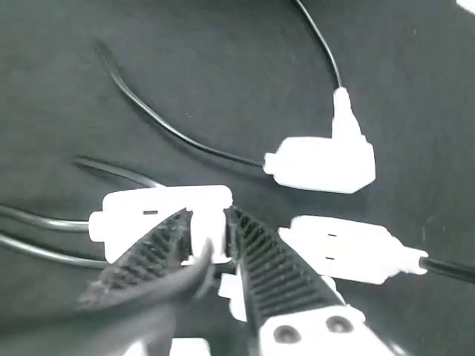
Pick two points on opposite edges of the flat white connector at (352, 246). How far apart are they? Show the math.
True size ≈ 2.9 cm
Edges: (348, 280), (356, 222)
Apparent size = √((356 - 348)² + (280 - 222)²) = 59 px
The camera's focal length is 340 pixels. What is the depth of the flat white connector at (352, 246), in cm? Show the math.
Distance = focal length × true size / apparent size = 340 × 2.9 / 59 = 16.7 cm
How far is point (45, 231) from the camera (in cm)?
17.6
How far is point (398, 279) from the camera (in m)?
0.19
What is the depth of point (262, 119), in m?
0.20
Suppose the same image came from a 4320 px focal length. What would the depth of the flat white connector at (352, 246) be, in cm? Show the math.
Distance = focal length × true size / apparent size = 4320 × 2.9 / 59 = 212.3 cm
